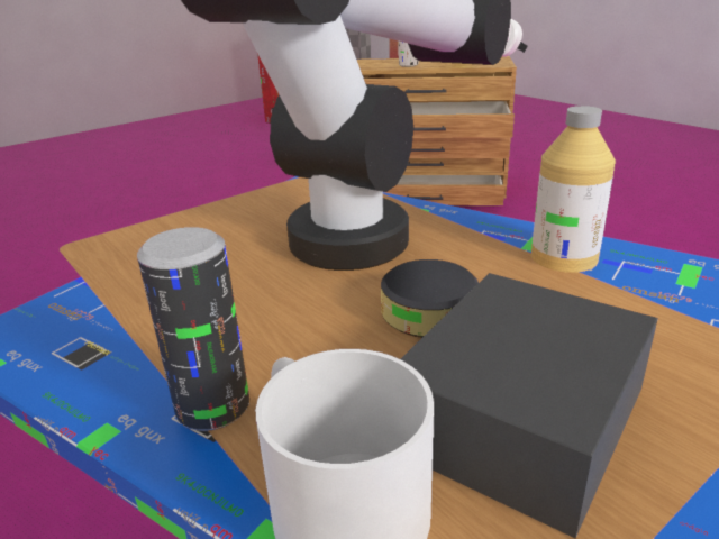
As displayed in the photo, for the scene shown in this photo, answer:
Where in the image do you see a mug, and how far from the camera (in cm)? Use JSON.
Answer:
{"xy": [347, 428], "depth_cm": 37.3}

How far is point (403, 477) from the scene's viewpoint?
0.284 m

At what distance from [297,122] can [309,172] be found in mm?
56

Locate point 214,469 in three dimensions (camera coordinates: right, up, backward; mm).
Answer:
(-93, -128, -381)

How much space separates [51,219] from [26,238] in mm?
179

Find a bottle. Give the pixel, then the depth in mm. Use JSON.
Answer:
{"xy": [573, 194], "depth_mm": 552}

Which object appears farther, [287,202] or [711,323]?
[287,202]

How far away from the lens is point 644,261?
1.983ft

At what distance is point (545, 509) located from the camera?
330 millimetres

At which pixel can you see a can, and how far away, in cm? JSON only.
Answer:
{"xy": [422, 293], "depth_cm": 49.6}

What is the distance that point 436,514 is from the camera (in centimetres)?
34.4

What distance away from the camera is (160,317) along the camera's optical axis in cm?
36.8

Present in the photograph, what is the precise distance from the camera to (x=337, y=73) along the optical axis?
1.676ft

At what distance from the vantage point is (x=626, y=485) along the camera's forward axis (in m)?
0.357

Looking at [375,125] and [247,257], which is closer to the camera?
[375,125]

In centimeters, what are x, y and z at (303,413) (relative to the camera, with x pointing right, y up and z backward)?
(-3.3, -8.6, -35.5)

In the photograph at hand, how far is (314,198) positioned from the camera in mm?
618

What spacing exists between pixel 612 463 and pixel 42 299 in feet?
1.715

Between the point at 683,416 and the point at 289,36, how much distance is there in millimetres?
402

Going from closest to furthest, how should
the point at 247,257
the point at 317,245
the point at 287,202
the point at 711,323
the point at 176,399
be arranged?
the point at 176,399
the point at 711,323
the point at 317,245
the point at 247,257
the point at 287,202
